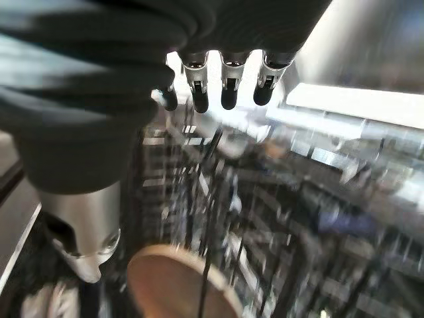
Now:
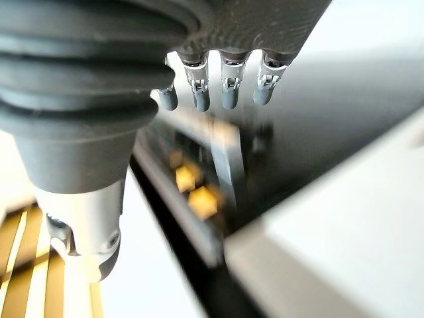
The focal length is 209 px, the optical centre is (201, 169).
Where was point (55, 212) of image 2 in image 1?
on the gripper
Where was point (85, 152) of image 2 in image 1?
on the gripper
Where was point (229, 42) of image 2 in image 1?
on the gripper
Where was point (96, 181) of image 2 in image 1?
on the gripper
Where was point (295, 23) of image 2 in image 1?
on the gripper
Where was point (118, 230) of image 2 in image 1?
on the gripper
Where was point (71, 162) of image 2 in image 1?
on the gripper
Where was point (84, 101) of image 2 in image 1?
on the gripper
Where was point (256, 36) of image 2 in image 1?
on the gripper
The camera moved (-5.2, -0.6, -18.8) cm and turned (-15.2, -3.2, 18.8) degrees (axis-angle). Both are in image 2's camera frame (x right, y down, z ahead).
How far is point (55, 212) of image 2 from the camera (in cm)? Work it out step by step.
Match in image 1: it moves with the camera, so can't triangulate
Depth by eye ~ 7.4 cm
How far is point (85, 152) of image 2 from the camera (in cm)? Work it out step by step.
Match in image 1: it moves with the camera, so can't triangulate
Depth by eye ~ 6.0 cm
